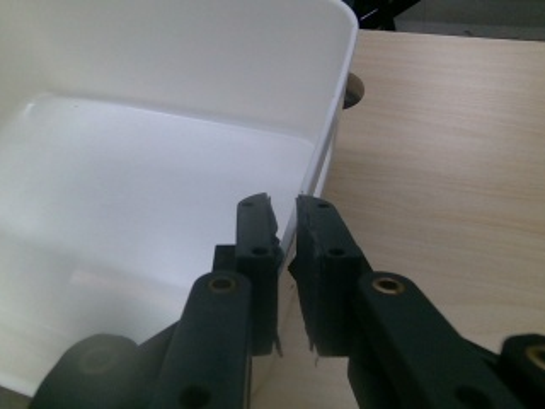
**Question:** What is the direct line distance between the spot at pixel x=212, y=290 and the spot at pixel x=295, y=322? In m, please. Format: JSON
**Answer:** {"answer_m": 0.129}

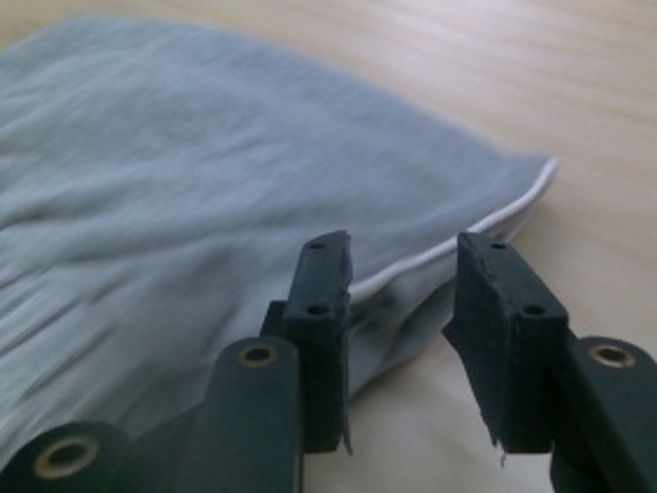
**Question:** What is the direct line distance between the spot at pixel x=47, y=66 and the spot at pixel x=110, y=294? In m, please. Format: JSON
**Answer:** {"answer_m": 0.145}

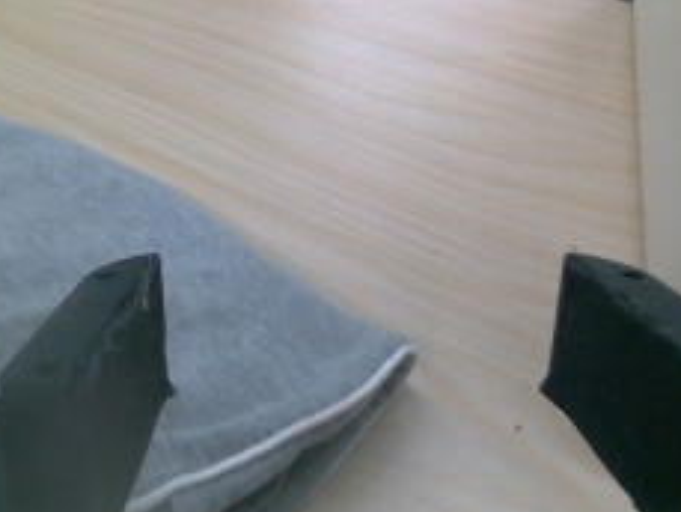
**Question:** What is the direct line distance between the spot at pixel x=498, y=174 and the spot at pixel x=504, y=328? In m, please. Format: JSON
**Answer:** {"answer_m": 0.071}

